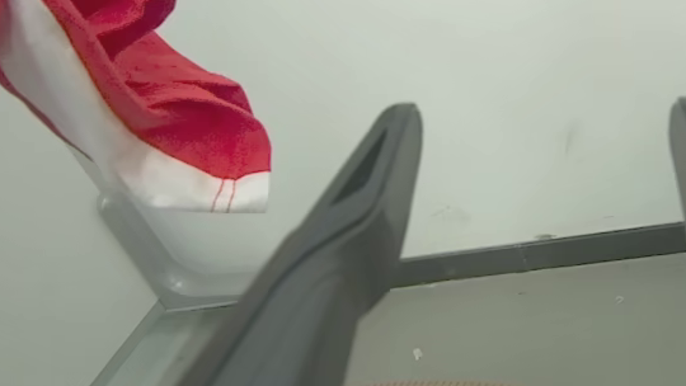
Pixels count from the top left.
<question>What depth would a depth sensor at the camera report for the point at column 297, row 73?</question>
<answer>Looks like 69.0 centimeters.</answer>
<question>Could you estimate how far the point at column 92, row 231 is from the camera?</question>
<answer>The point at column 92, row 231 sits about 86.7 centimeters away.</answer>
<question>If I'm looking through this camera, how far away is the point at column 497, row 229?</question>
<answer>About 74.2 centimeters from the camera.</answer>
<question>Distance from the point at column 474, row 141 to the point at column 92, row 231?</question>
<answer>roughly 48.2 centimeters</answer>
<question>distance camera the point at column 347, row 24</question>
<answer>Roughly 62.9 centimeters.</answer>
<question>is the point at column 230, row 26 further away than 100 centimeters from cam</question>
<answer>No</answer>
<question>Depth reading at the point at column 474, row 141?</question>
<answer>66.9 centimeters or so.</answer>
